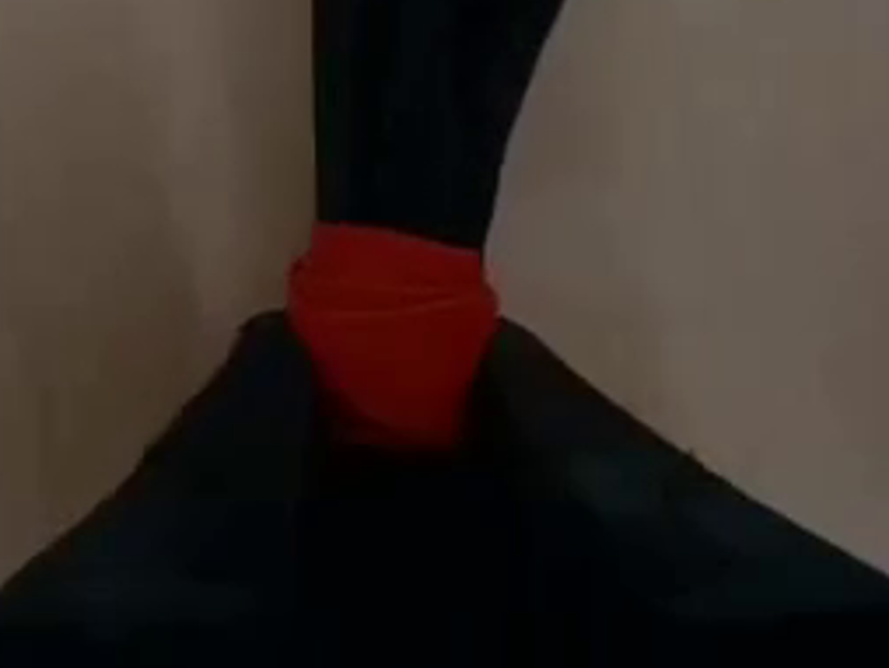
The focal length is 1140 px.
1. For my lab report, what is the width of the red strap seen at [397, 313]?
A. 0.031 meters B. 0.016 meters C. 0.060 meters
B
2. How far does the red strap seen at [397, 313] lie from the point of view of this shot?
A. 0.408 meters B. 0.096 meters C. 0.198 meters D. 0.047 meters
B
